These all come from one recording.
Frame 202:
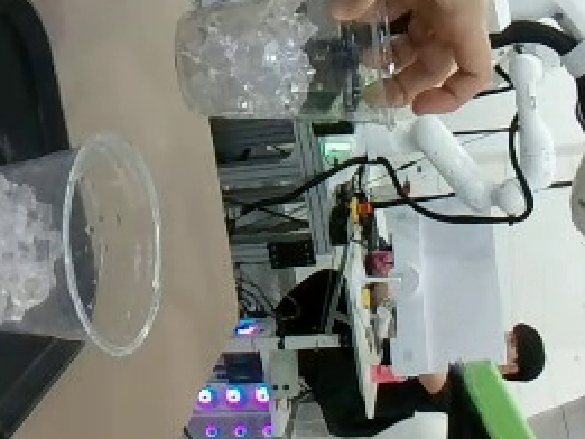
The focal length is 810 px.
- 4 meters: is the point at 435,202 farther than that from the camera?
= No
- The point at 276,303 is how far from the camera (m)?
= 3.25
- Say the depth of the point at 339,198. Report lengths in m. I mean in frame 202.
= 2.79
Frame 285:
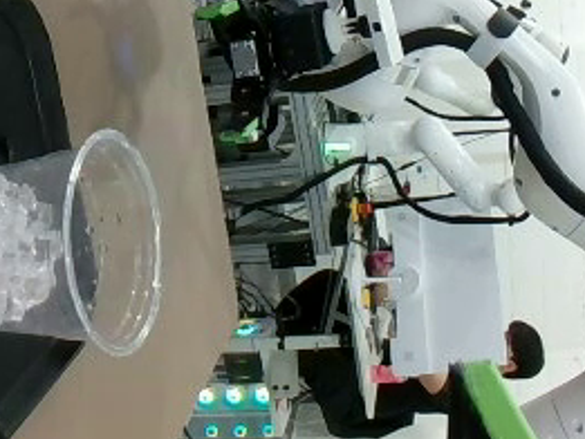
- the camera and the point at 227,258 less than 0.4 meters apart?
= No
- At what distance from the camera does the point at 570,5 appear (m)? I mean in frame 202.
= 0.61
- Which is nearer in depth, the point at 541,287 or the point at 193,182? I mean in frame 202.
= point at 193,182
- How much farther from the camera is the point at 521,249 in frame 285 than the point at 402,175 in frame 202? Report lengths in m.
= 1.07
